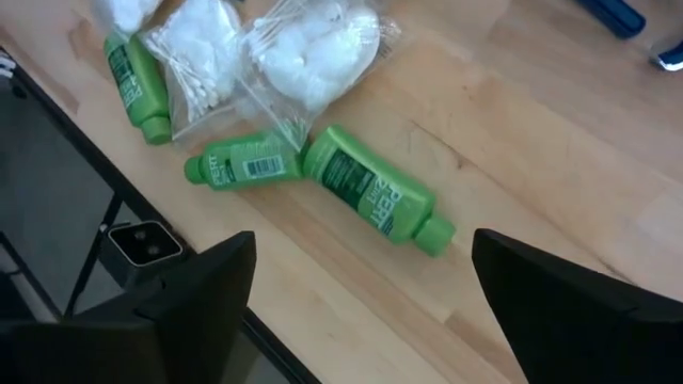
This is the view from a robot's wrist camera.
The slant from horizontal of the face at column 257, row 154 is 5 degrees.
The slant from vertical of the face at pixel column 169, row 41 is 84 degrees.
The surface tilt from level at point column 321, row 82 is 14 degrees.
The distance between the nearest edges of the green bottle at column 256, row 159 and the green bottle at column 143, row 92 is 3.5 cm.
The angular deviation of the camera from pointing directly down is 24 degrees.
